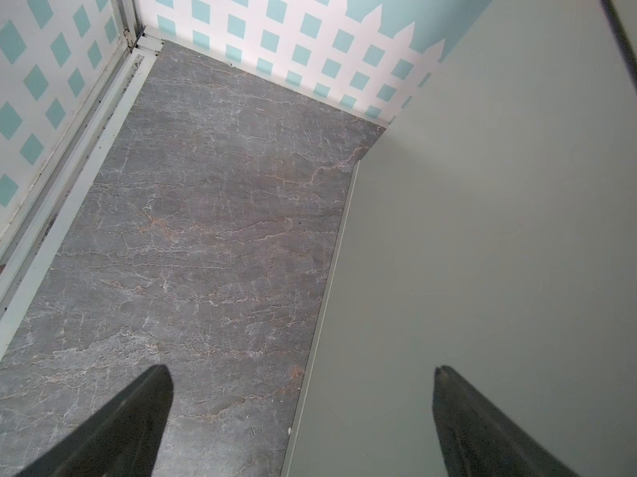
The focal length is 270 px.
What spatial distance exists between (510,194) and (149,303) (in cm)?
35.6

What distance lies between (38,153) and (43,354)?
25.3 centimetres

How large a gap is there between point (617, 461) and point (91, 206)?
0.45 meters

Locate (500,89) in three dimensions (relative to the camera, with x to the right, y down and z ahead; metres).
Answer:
(0.126, -0.098, 0.193)

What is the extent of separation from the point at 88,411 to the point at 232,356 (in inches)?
5.74

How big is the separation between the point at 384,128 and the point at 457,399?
54.5 centimetres

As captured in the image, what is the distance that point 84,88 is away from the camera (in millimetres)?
389

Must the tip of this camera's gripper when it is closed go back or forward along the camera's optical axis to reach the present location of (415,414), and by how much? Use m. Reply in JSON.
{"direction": "forward", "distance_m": 0.077}

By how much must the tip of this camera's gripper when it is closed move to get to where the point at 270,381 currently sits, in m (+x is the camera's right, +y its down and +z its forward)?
(-0.053, 0.117, 0.236)

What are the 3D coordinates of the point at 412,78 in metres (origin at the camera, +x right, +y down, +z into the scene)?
(0.175, -0.282, 0.508)

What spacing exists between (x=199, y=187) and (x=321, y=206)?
0.620 ft

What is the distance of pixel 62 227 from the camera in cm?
30.0

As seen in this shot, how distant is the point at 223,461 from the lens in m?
0.29

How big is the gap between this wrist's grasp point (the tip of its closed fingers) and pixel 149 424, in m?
0.05

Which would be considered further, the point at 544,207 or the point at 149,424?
the point at 544,207

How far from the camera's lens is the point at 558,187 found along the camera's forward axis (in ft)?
0.44

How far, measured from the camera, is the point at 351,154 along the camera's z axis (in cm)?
50.0

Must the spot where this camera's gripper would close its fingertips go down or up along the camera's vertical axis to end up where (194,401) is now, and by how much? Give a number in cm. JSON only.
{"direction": "down", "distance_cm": 12.3}

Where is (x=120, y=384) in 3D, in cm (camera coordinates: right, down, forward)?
(-21.1, 14.5, 27.4)

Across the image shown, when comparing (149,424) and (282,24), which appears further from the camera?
(282,24)

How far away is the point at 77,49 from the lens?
355mm

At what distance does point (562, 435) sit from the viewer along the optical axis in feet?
0.34

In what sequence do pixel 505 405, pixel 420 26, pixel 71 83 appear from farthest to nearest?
pixel 420 26, pixel 71 83, pixel 505 405

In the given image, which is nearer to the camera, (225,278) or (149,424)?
(149,424)

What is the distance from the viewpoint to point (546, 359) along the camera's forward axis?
0.12 metres

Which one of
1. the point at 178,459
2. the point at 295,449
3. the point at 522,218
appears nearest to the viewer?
the point at 522,218

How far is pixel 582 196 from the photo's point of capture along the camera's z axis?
0.406 ft
